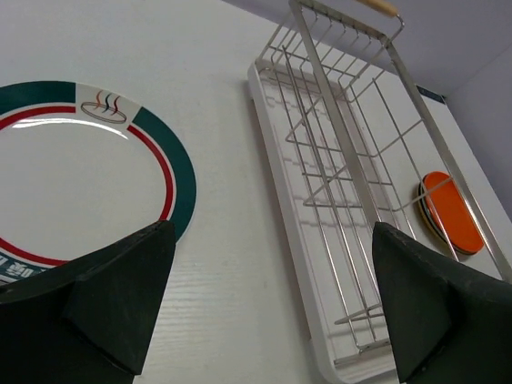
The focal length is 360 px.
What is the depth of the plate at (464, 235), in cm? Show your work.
Actual size ≈ 14.6 cm
Edge pixels: (427, 174), (467, 254)
Apparent size = √((467 - 427)² + (254 - 174)²) = 89 px
Depth = focal length × actual size / apparent size = 360 × 14.6 / 89 = 59.1 cm
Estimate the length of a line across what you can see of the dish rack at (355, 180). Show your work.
Actual size ≈ 20.3 cm
Edge pixels: (279, 201), (440, 130)
Apparent size = √((440 - 279)² + (201 - 130)²) = 176 px
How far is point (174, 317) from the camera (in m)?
0.309
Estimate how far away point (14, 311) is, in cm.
6.2
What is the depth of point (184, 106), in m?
0.441
